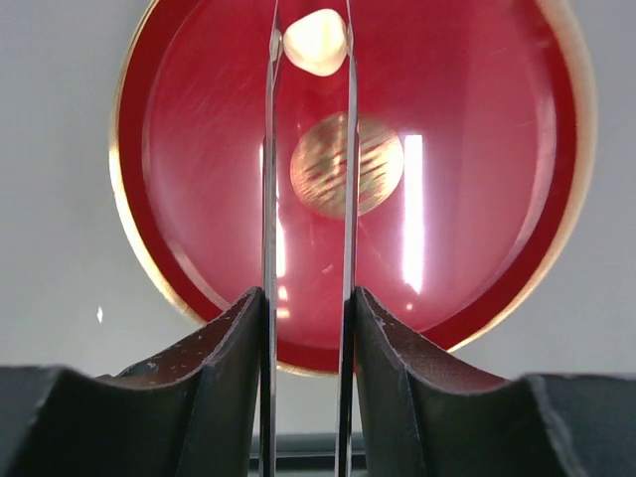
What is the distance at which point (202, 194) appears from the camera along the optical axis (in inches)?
10.92

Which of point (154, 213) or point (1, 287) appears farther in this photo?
point (1, 287)

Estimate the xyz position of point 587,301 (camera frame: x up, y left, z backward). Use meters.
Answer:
(-0.046, -0.210, -0.299)

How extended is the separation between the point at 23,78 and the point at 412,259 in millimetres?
299

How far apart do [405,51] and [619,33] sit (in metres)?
0.137

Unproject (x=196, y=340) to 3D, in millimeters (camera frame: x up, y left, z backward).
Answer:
(-23, 29, -92)

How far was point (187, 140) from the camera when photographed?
0.267 metres

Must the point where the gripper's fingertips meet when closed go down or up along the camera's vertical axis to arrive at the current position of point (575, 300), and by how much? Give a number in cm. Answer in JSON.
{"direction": "down", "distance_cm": 2.6}

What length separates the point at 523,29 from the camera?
0.790 feet

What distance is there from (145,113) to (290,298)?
0.165 metres

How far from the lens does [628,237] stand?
28.4cm

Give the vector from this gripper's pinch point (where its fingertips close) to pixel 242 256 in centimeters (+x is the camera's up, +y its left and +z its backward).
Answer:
(0.9, 5.2, -14.1)

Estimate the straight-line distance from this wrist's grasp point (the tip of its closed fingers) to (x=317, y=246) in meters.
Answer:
0.139

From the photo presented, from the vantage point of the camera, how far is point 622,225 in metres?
0.282

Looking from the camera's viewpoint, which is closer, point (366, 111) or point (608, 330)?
point (366, 111)

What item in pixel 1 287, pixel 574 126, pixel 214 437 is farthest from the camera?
pixel 1 287

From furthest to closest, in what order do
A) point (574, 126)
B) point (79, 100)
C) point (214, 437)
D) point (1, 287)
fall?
point (1, 287) → point (79, 100) → point (574, 126) → point (214, 437)

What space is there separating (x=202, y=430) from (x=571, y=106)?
278 mm

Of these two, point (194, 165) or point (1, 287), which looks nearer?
point (194, 165)

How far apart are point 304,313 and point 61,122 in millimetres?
221

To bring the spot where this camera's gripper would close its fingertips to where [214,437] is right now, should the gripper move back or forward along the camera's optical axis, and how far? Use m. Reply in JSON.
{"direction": "back", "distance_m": 0.080}

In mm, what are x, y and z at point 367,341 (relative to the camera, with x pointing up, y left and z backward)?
(-27, -14, -107)

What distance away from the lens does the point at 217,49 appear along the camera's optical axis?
25.0cm

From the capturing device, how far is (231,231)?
11.20 inches

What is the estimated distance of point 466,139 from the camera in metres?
0.265

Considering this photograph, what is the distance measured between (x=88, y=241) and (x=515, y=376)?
355 mm

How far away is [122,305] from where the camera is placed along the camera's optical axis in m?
0.306
